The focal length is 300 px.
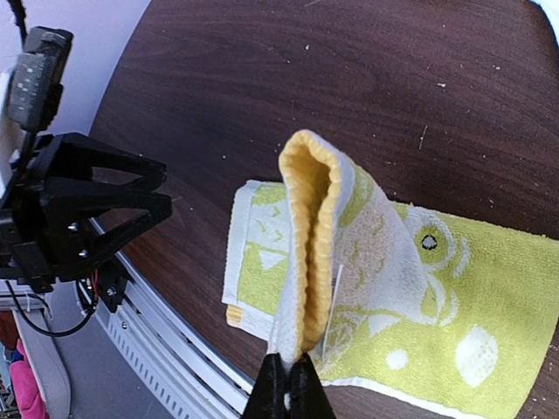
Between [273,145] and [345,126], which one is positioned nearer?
[345,126]

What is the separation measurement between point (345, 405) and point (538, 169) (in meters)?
0.222

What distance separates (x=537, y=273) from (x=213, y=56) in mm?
352

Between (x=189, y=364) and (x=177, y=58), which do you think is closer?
(x=189, y=364)

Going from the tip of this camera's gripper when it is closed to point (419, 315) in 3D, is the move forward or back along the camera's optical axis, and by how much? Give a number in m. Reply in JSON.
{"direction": "forward", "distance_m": 0.072}

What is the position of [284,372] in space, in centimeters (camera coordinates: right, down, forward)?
(0.0, 4.9, 8.0)

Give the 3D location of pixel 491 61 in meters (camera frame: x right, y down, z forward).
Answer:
(0.153, -0.108, 0.163)

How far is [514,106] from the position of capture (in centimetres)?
15.5

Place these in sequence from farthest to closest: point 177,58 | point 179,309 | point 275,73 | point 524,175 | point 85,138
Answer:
1. point 177,58
2. point 179,309
3. point 275,73
4. point 85,138
5. point 524,175

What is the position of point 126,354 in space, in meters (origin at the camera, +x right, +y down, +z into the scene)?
(-0.208, 0.194, 0.320)

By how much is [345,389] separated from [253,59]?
30.2 centimetres

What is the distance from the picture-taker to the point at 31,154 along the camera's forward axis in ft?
0.411

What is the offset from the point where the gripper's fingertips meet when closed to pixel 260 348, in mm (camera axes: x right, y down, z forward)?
(-21, 65, 140)

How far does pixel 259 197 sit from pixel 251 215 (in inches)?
0.60

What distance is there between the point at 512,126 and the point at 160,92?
1.213 ft

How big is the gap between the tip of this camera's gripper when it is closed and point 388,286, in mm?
88

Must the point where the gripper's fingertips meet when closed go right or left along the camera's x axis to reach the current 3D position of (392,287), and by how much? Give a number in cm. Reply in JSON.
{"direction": "right", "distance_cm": 6.1}

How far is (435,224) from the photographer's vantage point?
173mm

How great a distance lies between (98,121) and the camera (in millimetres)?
416

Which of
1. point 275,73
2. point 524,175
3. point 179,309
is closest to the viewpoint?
point 524,175

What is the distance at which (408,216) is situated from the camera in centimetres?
18.2

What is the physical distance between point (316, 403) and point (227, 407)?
0.791 ft

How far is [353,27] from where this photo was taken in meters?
0.217

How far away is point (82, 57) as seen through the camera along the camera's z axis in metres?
0.389

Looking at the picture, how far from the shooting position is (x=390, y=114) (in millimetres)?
199

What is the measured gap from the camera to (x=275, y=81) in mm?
250

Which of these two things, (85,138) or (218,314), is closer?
(85,138)
